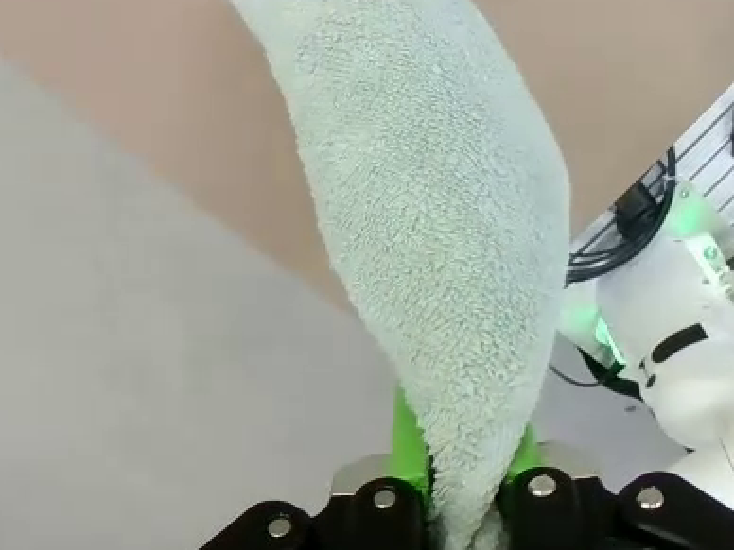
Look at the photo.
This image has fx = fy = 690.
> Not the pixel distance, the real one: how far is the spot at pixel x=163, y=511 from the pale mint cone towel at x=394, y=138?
about 233.4 centimetres
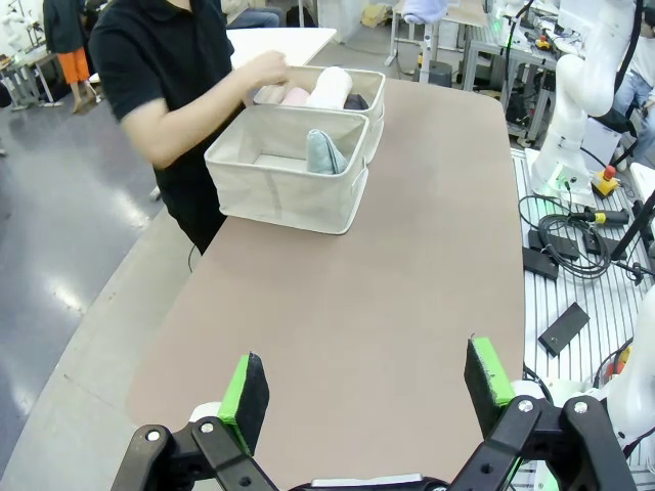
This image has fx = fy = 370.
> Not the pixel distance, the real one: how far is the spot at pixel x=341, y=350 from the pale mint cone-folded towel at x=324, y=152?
about 31.8 centimetres
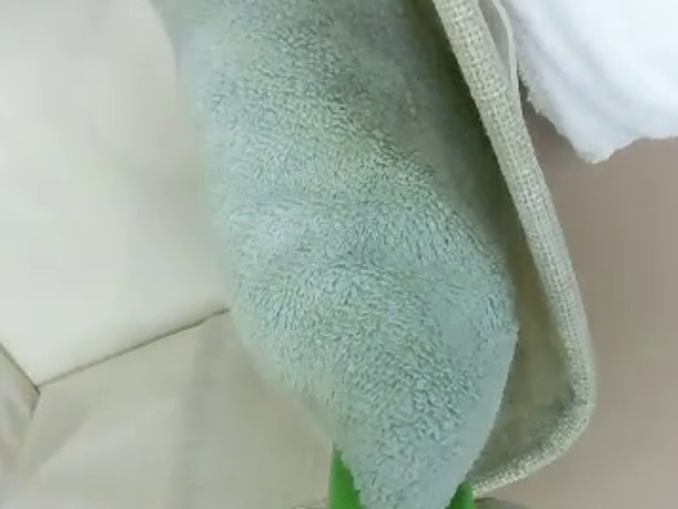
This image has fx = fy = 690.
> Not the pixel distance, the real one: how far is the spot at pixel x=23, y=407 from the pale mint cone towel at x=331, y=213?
about 26.4 centimetres
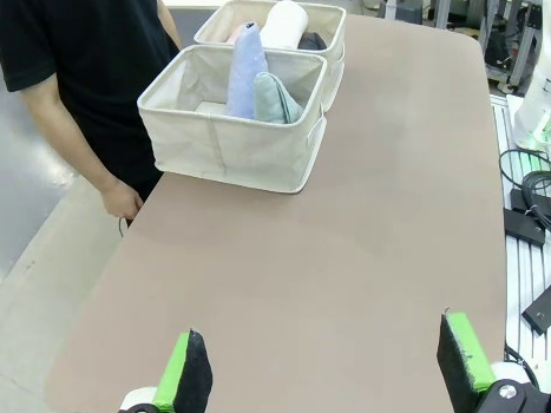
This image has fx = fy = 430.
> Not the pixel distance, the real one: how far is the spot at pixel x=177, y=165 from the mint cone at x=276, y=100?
about 23.2 centimetres
